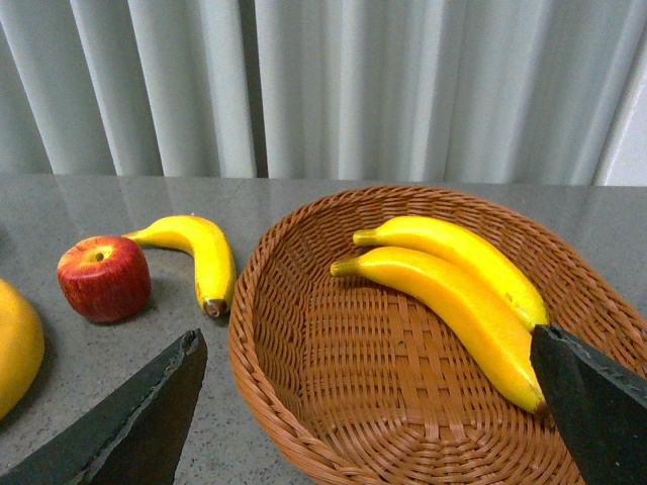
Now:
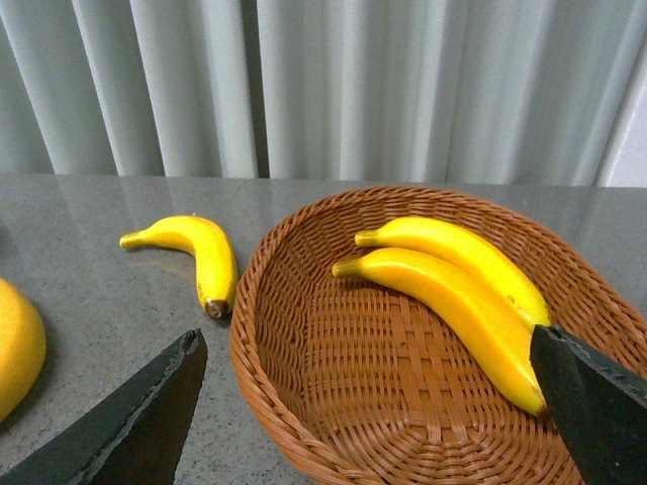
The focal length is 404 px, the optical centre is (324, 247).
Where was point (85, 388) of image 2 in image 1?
[83, 387]
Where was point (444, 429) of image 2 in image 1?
[442, 427]
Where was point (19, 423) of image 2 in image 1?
[18, 423]
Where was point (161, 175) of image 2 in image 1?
[159, 175]
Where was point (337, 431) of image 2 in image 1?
[335, 430]
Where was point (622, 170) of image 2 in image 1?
[620, 168]
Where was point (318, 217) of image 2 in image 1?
[317, 216]
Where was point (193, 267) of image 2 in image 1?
[192, 266]
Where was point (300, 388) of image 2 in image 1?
[298, 387]
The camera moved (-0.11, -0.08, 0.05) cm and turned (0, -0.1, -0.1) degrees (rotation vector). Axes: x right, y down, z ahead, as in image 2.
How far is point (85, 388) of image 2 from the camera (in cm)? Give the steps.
Same point in image 1: (83, 387)
Lens distortion: small
With the camera's turn undone = (83, 387) rotated by (0, 0.1, 0.1) degrees = (84, 386)
Shift in y = 386 - 388 = -2 px, too small to triangulate
Estimated depth ≈ 28.3 cm
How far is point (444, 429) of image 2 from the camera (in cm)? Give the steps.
Same point in image 1: (442, 427)
Lens distortion: small
With the camera's turn undone = (442, 427) rotated by (0, 0.1, 0.1) degrees = (442, 427)
Shift in x = 442 - 444 = -2 px, too small to triangulate
Estimated depth ≈ 24.5 cm
